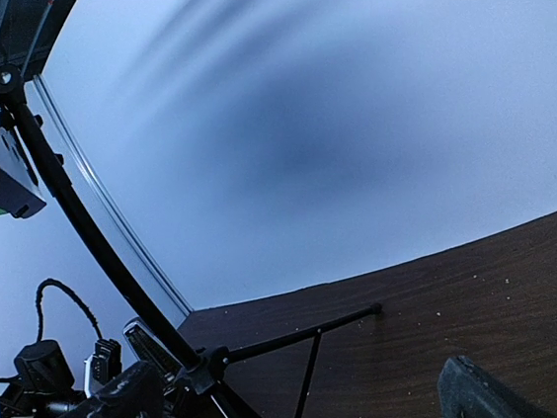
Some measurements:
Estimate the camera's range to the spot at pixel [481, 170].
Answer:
Maybe 474 mm.
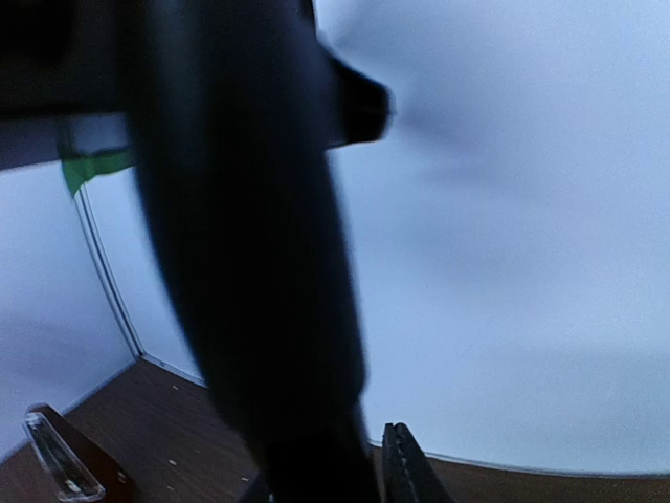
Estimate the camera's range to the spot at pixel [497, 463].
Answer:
Maybe 386 mm.
